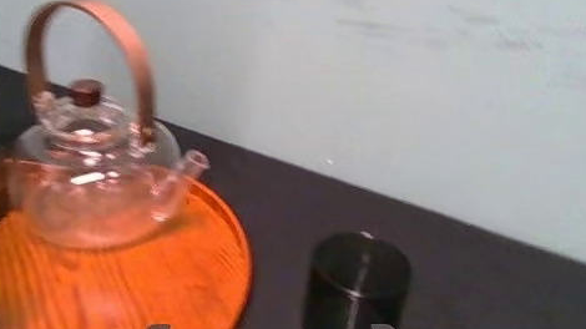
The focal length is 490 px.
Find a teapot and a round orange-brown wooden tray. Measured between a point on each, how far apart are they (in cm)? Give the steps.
Teapot: pixel (99, 175), depth ≈ 37.1 cm
Round orange-brown wooden tray: pixel (74, 312), depth ≈ 34.1 cm
Difference across the image ≈ 9.7 cm
Depth difference = 37.1 - 34.1 = 3.0 cm
Total distance = sqrt(difference across the image^2 + depth difference^2) = sqrt(9.7^2 + 3.0^2) = 10.2 cm
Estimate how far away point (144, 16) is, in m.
0.61
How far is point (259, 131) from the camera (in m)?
0.58
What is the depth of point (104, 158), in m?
0.37
